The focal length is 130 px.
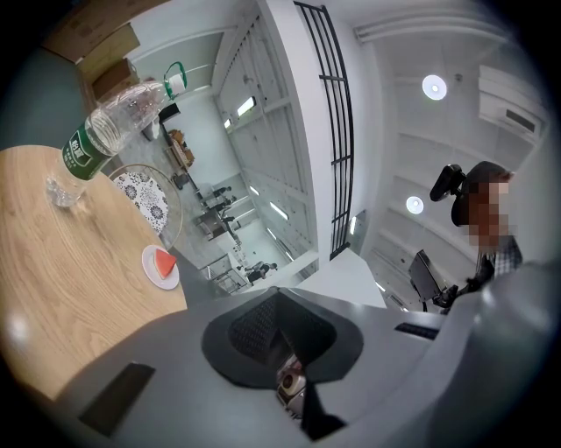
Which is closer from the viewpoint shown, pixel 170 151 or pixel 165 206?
pixel 165 206

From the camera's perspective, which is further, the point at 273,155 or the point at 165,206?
the point at 273,155

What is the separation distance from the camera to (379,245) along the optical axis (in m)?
4.961

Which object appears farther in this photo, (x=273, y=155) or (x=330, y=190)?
(x=273, y=155)

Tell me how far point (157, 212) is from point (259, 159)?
3846 mm

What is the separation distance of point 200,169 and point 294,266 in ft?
18.237

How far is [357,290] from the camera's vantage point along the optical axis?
112.81 inches

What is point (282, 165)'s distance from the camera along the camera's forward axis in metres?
2.981

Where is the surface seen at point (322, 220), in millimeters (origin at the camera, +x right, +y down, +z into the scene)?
(885, -45, 2574)

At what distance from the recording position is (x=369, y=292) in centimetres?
274.8

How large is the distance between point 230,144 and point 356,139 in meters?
5.127

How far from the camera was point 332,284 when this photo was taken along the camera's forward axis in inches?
120.95

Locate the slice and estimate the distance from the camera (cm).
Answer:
[165,262], 30.3 cm

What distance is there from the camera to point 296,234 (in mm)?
4402

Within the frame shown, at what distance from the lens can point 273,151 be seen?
9.812ft

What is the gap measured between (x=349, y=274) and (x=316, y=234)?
64.64 inches

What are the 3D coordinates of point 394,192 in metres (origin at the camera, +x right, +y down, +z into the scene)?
(3.925, -1.028, 3.575)

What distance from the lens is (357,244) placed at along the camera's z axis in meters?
4.990
